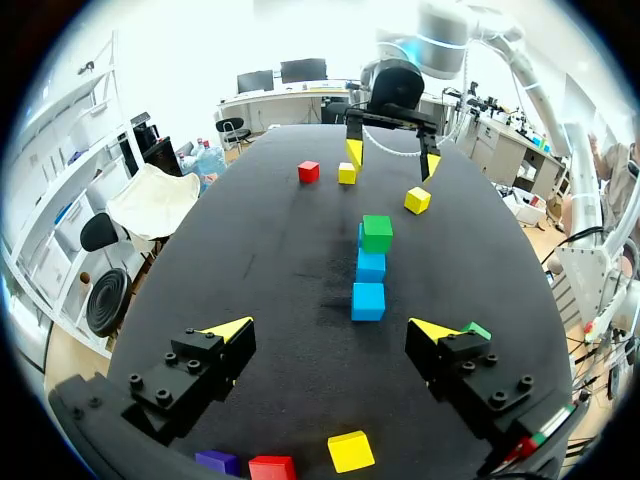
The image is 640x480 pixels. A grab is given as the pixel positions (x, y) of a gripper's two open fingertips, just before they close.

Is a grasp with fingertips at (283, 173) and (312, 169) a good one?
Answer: No

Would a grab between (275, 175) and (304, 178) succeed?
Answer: No

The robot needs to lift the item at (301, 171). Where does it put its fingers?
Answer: [[293, 177], [324, 174]]

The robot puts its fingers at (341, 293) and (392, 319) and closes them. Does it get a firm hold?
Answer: Yes

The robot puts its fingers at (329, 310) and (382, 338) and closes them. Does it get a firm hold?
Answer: No

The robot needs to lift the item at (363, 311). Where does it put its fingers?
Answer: [[340, 307], [389, 306]]

